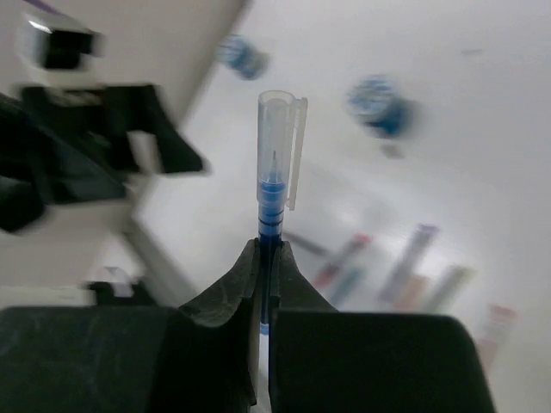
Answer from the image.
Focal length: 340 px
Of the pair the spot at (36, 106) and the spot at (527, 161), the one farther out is the spot at (527, 161).
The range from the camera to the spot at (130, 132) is 13.8 inches.
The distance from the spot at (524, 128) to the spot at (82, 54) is 18.9 inches.
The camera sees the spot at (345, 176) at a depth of 20.3 inches.
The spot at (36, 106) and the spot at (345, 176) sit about 15.2 inches from each other.
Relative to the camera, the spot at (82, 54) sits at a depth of 12.2 inches.
